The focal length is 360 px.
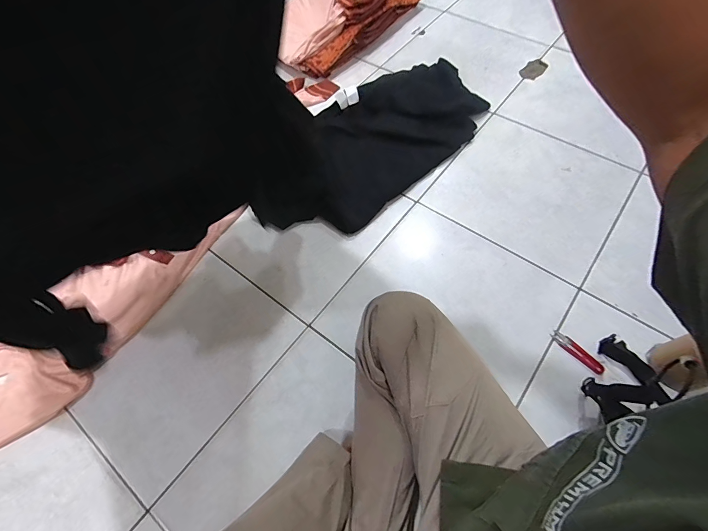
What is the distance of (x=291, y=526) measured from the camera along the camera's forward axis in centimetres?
48.6

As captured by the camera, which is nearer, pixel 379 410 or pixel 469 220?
pixel 379 410

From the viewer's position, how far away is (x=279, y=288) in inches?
30.85

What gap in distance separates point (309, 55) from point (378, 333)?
0.97 m

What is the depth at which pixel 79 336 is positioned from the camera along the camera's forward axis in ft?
1.69

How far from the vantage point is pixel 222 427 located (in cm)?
65.7

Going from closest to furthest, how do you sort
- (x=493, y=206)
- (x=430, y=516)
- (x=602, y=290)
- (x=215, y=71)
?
1. (x=430, y=516)
2. (x=215, y=71)
3. (x=602, y=290)
4. (x=493, y=206)

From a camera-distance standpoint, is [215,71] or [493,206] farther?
[493,206]

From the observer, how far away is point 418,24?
4.185 feet

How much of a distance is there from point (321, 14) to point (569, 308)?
120.7 cm

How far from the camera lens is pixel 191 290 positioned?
2.609 ft

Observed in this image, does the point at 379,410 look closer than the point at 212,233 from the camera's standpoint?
Yes

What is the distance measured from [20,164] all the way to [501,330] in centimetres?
81.6

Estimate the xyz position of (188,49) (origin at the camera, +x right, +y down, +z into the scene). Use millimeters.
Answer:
(-260, -341, 567)

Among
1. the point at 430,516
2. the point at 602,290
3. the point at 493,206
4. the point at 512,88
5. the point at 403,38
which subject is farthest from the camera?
the point at 403,38

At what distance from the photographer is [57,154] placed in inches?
19.76

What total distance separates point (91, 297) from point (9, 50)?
48.2cm

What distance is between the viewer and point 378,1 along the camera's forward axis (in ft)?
3.79

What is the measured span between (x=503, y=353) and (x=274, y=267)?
512 mm

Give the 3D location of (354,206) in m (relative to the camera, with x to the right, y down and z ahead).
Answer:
(0.001, -0.139, 0.850)

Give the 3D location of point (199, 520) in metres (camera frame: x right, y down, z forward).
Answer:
(-0.249, 0.411, 0.579)

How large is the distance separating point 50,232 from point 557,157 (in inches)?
42.60

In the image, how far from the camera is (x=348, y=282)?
78.2cm
